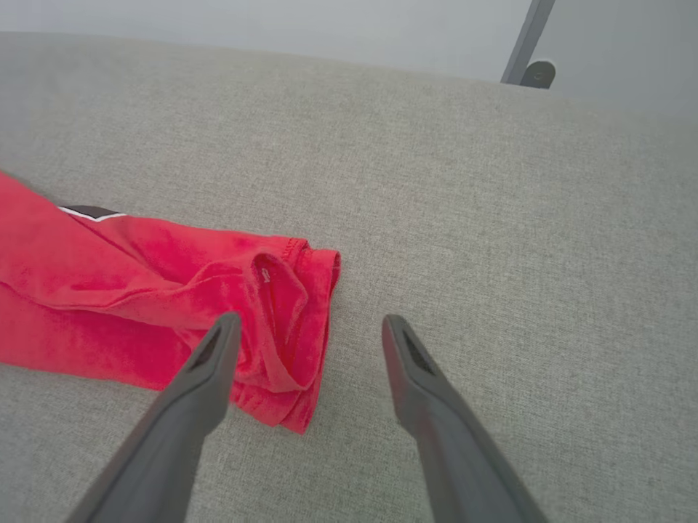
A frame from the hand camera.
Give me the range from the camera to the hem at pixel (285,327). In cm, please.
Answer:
It's 16.3 centimetres away.
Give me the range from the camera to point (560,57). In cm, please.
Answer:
It's 55.8 centimetres away.
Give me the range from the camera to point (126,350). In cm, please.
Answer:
It's 17.1 centimetres away.
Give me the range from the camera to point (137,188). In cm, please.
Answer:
It's 23.2 centimetres away.
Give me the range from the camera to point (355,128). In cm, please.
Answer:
It's 27.6 centimetres away.
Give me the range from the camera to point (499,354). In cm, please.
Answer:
It's 19.5 centimetres away.
